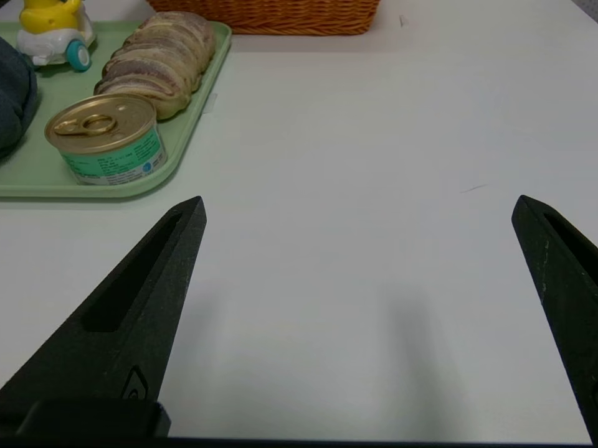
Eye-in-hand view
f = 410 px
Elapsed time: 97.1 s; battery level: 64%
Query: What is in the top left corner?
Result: It is a yellow and white toy with blue wheels.
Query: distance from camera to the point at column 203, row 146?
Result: It's about 302 millimeters away.
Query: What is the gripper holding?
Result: Nothing
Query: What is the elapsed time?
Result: 97.1 s
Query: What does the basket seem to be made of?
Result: It seems to be made of woven wicker.
